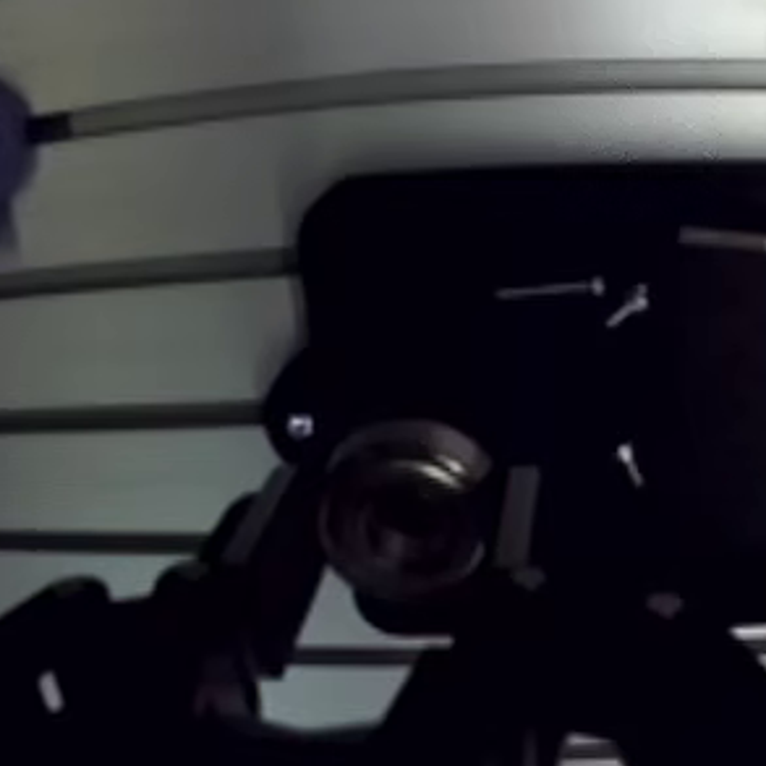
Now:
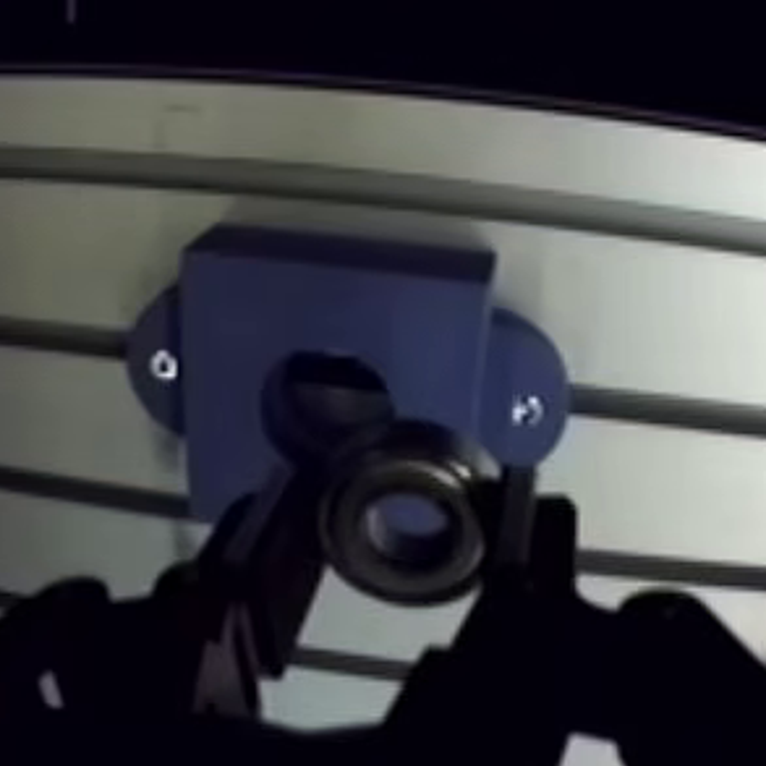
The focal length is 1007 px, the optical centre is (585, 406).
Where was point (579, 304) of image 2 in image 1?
[18, 50]
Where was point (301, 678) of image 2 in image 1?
out of view
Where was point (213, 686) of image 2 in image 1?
on the gripper
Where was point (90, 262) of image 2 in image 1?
out of view
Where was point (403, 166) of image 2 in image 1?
out of view
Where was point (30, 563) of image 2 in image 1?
out of view
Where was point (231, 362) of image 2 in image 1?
out of view
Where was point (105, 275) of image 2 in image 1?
out of view
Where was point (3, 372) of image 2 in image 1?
out of view
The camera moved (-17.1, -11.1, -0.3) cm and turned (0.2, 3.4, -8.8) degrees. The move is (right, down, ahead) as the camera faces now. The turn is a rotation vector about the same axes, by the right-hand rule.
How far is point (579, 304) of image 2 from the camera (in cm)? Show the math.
Same point in image 1: (18, 50)
Lens distortion: too large to triangulate
Estimated depth ≈ 25.5 cm
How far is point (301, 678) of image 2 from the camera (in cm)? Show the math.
Same point in image 1: out of view, so can't triangulate
Estimated depth ≈ 30.6 cm
